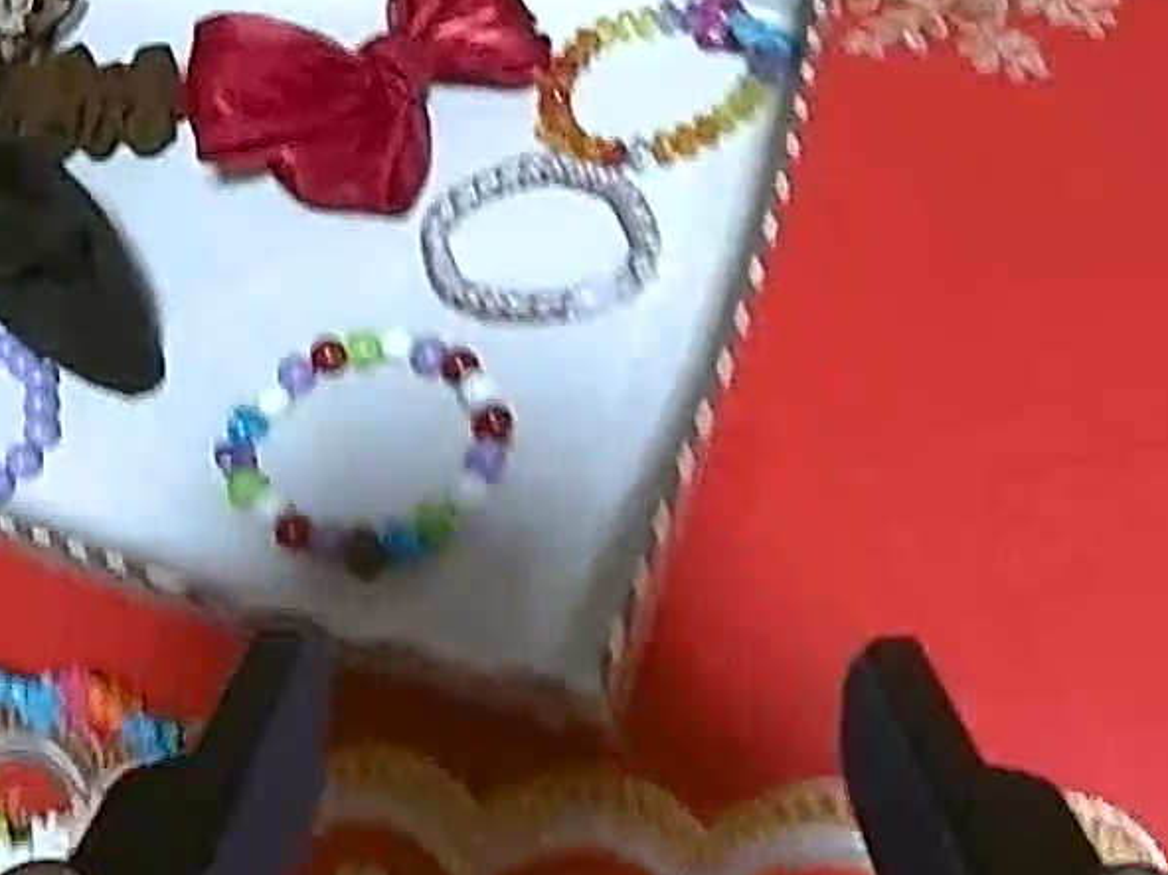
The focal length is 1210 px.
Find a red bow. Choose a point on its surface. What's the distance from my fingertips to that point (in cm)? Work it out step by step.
Where the fingertips would meet: at (585, 682), depth ≈ 12.9 cm
Red bow: at (293, 107), depth ≈ 32.9 cm
Forward = object depth - fingertip depth = 32.9 - 12.9 = 20.0 cm
Right of the fingertips ≈ -8.0 cm
Down from the fingertips ≈ -10.4 cm
Total distance = √(forward² + right² + down²) = √(20.0² + (-8.0)² + (-10.4)²) = 23.9 cm
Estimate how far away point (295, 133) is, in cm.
32.8
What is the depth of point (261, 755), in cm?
9.9
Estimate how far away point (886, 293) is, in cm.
29.0
